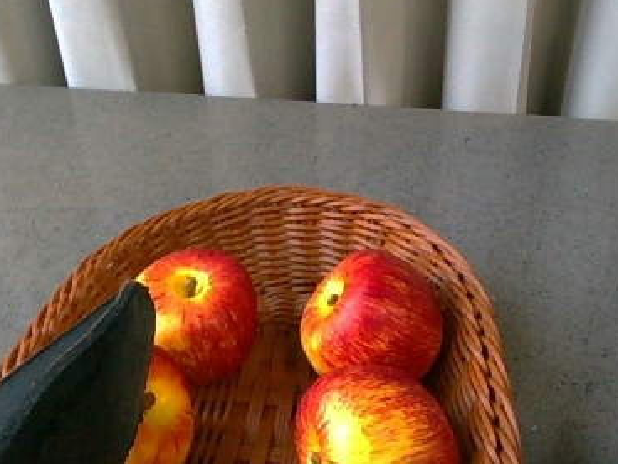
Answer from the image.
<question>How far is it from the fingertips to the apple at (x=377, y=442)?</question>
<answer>18.6 centimeters.</answer>
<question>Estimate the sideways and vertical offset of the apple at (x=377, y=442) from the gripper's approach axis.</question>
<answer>0.1 centimeters to the left, then 15.9 centimeters down.</answer>
